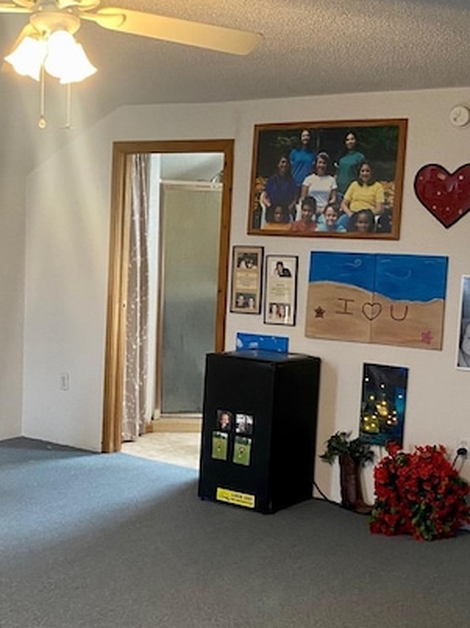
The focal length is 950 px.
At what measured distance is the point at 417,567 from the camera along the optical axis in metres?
4.28

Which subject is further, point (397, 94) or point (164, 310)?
point (164, 310)

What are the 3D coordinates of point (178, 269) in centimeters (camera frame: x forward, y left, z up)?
(733, 44, 34)

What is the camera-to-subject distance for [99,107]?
5789mm

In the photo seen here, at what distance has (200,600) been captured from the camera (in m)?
3.72

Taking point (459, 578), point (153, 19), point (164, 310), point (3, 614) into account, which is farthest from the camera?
point (164, 310)

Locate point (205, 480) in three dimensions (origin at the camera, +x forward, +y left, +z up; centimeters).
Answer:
(517, 16, -91)

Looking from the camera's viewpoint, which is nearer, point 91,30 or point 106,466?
point 91,30

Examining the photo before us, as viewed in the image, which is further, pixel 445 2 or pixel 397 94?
pixel 397 94

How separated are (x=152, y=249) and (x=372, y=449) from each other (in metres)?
2.60

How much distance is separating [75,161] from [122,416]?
5.61ft

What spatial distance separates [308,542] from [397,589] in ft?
2.14

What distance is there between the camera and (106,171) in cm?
610

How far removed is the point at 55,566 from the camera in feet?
13.1

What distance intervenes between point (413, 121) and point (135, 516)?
2486mm

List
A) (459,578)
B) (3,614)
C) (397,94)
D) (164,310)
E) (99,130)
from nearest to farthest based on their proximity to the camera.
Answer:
(3,614)
(459,578)
(397,94)
(99,130)
(164,310)

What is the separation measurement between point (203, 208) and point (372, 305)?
2.51 meters

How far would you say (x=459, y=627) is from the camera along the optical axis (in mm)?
3612

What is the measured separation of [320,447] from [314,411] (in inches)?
8.3

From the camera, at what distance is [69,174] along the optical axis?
627cm

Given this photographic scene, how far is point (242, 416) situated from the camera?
5049 millimetres

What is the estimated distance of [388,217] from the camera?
511 cm

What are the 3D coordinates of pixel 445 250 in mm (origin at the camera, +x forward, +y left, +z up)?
(4980, -1074, 321)
